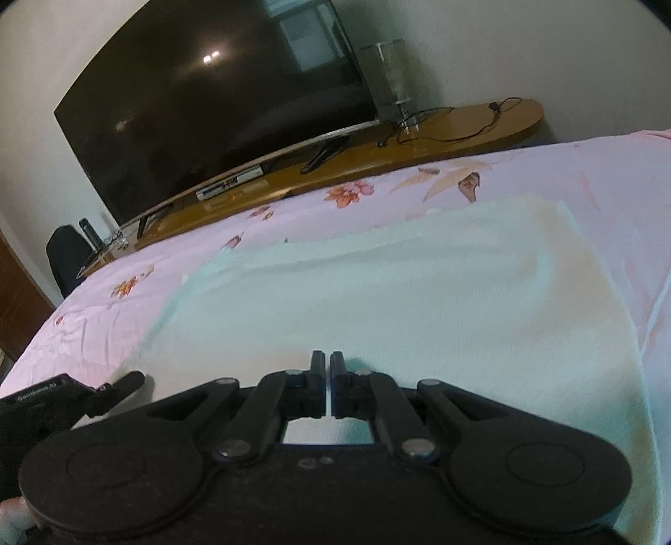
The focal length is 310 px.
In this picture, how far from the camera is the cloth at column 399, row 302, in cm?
21.4 cm

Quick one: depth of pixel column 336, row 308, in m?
0.233 m

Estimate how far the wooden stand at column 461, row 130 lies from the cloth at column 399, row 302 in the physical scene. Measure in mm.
659 mm

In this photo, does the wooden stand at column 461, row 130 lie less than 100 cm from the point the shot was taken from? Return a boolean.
true

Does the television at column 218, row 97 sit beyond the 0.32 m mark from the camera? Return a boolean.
true

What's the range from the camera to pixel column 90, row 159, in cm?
90.7 cm

